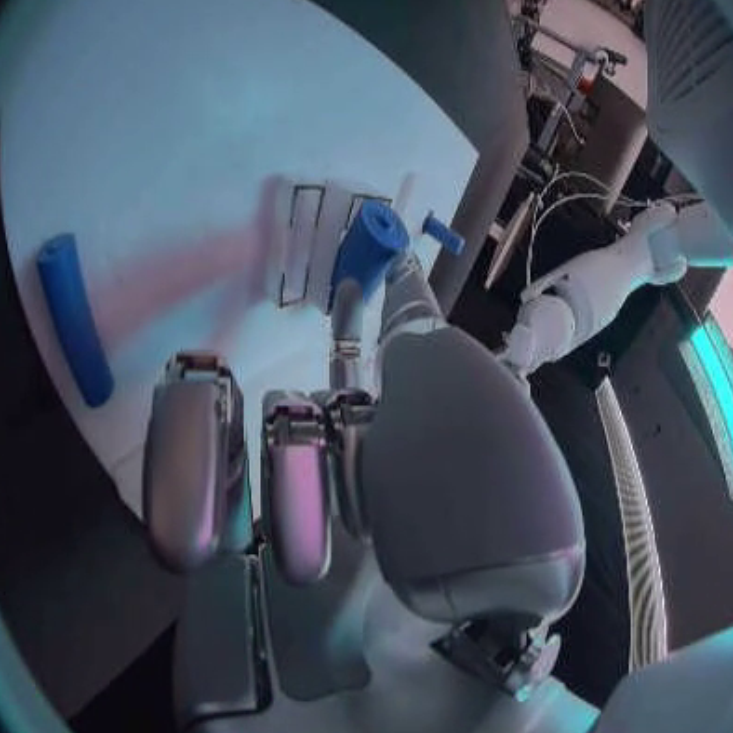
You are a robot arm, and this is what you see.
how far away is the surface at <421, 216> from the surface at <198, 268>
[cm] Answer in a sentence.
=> The straight-line distance between the surface at <198, 268> and the surface at <421, 216> is 20.2 cm.
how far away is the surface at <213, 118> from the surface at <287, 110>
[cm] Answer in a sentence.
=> The straight-line distance between the surface at <287, 110> and the surface at <213, 118> is 3.3 cm.
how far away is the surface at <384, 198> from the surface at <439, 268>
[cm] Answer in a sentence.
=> The straight-line distance between the surface at <439, 268> and the surface at <384, 198> is 28.5 cm.
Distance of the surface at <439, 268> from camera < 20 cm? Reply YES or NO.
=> NO
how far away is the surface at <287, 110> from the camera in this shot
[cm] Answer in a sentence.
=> The surface at <287, 110> appears at a camera distance of 8.4 cm.
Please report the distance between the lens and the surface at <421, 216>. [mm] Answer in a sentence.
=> The z-distance from the camera to the surface at <421, 216> is 226 mm.
